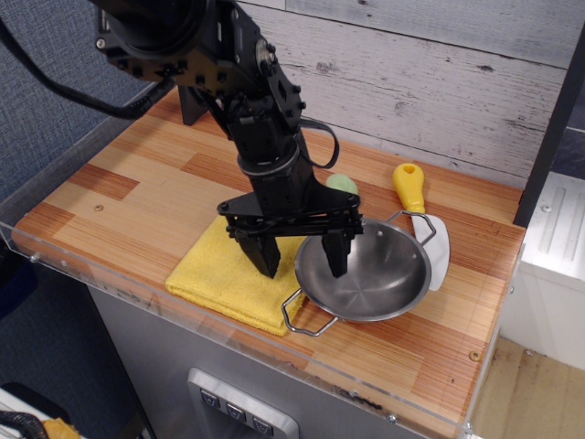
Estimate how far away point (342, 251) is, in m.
0.386
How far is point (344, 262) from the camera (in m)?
0.396
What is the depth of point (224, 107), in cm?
34.3
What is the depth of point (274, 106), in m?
0.330
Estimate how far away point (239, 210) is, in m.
0.391
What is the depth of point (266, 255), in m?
0.414
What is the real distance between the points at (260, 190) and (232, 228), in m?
0.055
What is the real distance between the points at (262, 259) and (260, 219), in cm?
2.9
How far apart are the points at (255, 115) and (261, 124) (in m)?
0.006
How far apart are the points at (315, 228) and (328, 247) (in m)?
0.016
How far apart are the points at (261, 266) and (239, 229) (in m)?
0.037
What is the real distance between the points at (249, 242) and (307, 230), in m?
0.043
